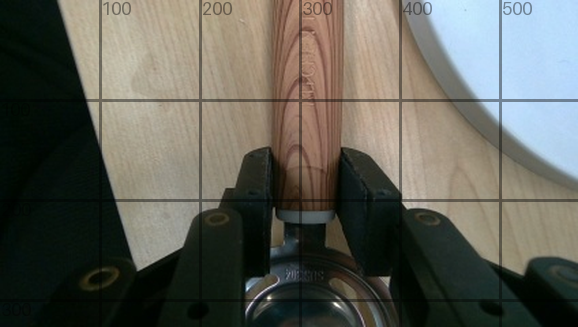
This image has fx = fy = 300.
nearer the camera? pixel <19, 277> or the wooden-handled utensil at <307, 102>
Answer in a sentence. The wooden-handled utensil at <307, 102> is nearer.
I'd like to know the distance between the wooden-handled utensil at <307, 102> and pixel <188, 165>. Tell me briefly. Around 2.1 inches.
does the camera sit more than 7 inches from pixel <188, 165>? no
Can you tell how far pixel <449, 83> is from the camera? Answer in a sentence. The camera is 4.0 inches from pixel <449, 83>.
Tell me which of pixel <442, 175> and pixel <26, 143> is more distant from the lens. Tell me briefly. Looks like pixel <26, 143>.
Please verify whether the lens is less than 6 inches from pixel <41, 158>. no
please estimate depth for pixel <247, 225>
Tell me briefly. Close to 2.9 inches.
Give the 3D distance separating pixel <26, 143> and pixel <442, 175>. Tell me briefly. Close to 10.0 inches.
